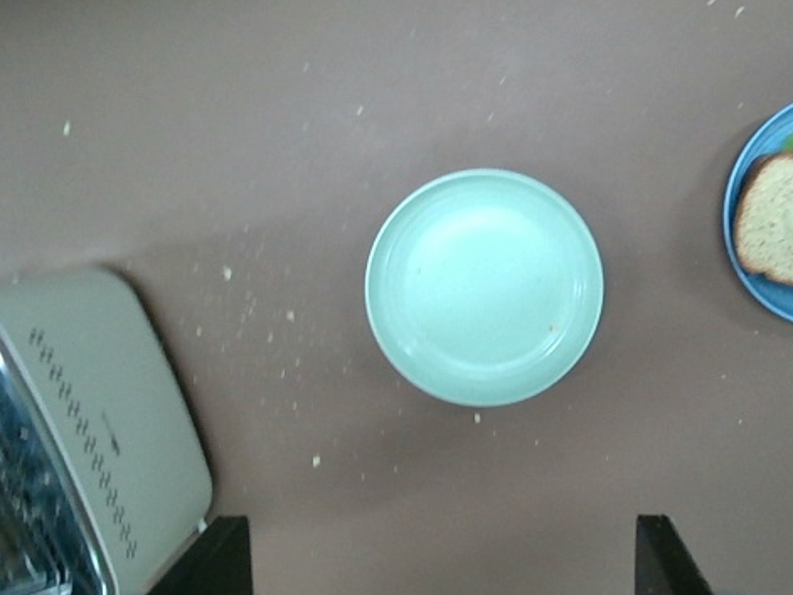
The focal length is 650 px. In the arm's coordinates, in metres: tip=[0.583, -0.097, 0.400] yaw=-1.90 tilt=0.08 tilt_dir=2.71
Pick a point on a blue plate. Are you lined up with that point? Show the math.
Blue plate: pixel (484, 273)
Where the gripper would land: (478, 276)
Offset right in the image ≈ 0.004 m
Offset up in the image ≈ 0.003 m
Image right, in the arm's axes = (cos(yaw), sin(yaw)) = (cos(-1.90), sin(-1.90)) = (-0.323, -0.946)
Image up, in the arm's axes = (-sin(yaw), cos(yaw)) = (0.946, -0.323)
Move = offset right * image right + offset up * image up = 0.004 * (-0.323, -0.946) + 0.003 * (0.946, -0.323) = (0.002, -0.005) m
New position = tip + move = (0.583, -0.097) + (0.002, -0.005) = (0.585, -0.102) m
Distance to move = sqrt(0.002^2 + (-0.005)^2) = 0.005 m
Lined up (within 0.02 m)? 0.005 < 0.02, so yes
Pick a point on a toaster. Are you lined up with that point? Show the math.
Toaster: pixel (79, 481)
Where the gripper would land: (478, 276)
Offset right in the image ≈ -0.254 m
Offset up in the image ≈ -0.100 m
Image right, in the arm's axes = (cos(yaw), sin(yaw)) = (cos(-1.90), sin(-1.90)) = (-0.323, -0.946)
Image up, in the arm's axes = (-sin(yaw), cos(yaw)) = (0.946, -0.323)
Move = offset right * image right + offset up * image up = -0.254 * (-0.323, -0.946) + (-0.100) * (0.946, -0.323) = (-0.013, 0.273) m
New position = tip + move = (0.583, -0.097) + (-0.013, 0.273) = (0.570, 0.176) m
Distance to move = sqrt((-0.013)^2 + 0.273^2) = 0.273 m
Lined up (within 0.02 m)? 0.273 >= 0.02, so no
